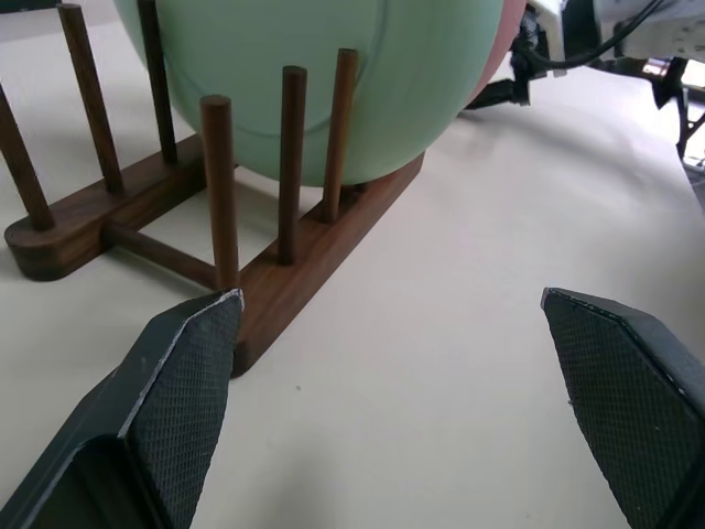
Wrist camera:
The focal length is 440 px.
Depth of point (368,406) from the viewer?
Answer: 156 mm
Tell me how far it is between point (358,267) and point (198,328).
Answer: 142 mm
From where the camera is, is point (468,49) the more distant one compared to point (198,328)? Write 1 for yes and 0 for no.
Answer: 1
Depth check: which is nearer the camera, point (412,305) or point (367,51)?
Answer: Point (367,51)
Which is farther away in this picture, point (415,194) or point (358,267)?
Answer: Point (415,194)
What is the direct line distance between point (367,51) and point (415,194)?
Answer: 126 mm
